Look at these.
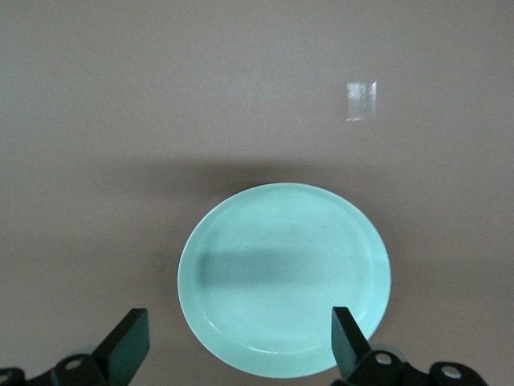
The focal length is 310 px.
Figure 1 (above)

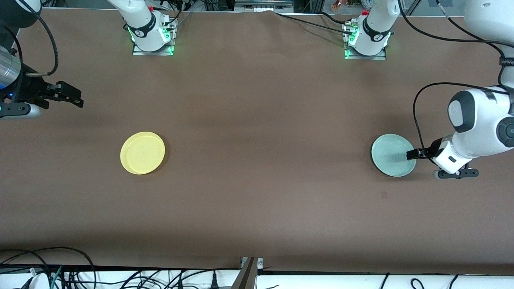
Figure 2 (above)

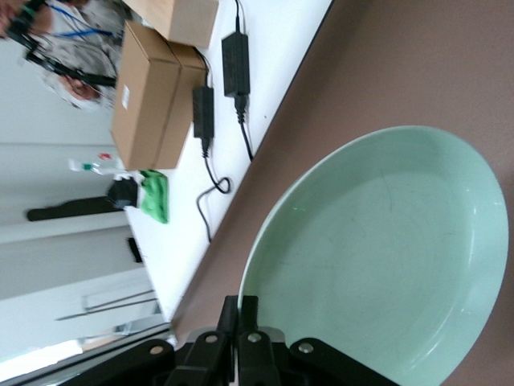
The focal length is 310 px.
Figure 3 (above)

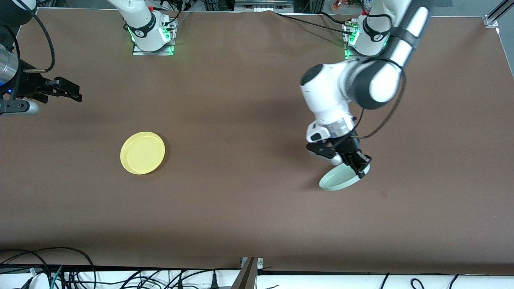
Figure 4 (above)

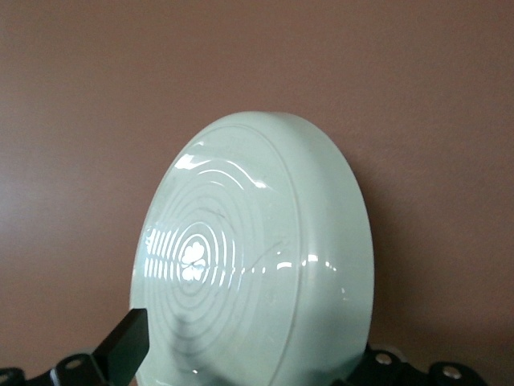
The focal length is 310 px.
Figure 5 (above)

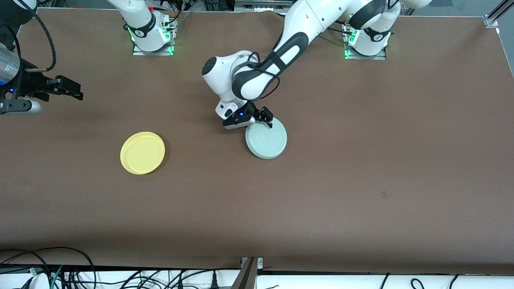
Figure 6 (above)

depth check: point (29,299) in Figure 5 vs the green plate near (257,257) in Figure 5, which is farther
point (29,299) in Figure 5

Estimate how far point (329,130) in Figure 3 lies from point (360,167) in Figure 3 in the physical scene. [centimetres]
28.7

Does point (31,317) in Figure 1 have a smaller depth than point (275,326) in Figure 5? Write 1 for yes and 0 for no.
0

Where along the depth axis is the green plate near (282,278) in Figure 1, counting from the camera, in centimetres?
28.6

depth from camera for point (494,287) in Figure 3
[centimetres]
18.7

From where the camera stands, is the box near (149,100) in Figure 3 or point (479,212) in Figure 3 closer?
point (479,212) in Figure 3

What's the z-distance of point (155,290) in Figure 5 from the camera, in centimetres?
17.4

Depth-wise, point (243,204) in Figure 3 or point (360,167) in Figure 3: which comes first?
point (360,167) in Figure 3

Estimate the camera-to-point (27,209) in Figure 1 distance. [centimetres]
27.5

